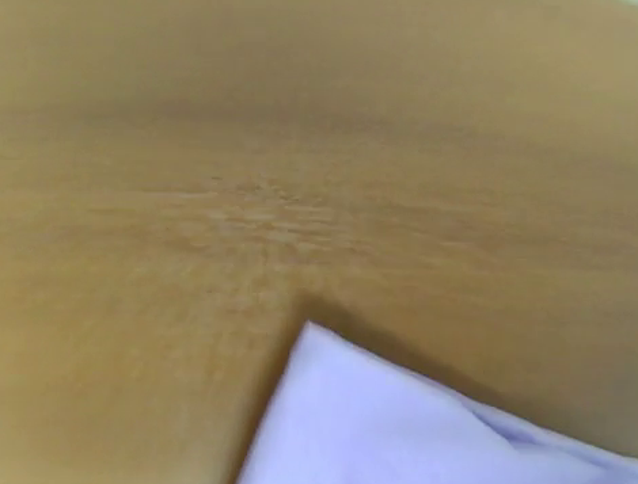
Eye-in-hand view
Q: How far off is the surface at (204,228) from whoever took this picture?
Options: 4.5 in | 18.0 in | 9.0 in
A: 9.0 in
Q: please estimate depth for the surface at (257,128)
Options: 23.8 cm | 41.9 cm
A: 23.8 cm
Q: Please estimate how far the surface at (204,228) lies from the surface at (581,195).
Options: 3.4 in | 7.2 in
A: 7.2 in
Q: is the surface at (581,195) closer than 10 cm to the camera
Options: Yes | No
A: No
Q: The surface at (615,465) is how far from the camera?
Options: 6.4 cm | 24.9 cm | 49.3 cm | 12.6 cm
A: 24.9 cm
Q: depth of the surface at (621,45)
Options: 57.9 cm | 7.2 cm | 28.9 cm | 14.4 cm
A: 28.9 cm
